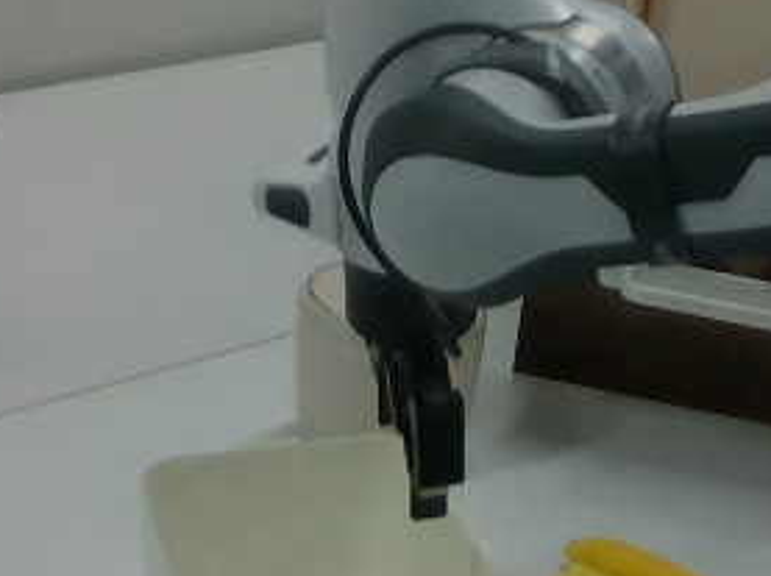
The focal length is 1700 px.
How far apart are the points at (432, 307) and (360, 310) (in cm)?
4.1
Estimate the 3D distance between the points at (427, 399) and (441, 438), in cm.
2.5
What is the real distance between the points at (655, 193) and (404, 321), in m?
0.25
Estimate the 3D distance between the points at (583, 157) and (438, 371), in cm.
26.3
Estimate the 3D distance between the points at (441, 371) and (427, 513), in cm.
9.1
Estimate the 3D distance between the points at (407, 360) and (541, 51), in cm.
22.3
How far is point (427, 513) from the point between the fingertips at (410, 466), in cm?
5.8
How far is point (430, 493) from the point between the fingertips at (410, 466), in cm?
6.2
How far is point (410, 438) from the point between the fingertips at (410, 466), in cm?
7.5
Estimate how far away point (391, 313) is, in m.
0.91
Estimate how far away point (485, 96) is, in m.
0.73
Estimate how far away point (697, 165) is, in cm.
66.9
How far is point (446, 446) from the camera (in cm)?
92.9
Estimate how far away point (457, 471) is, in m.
0.94
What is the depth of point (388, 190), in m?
0.73
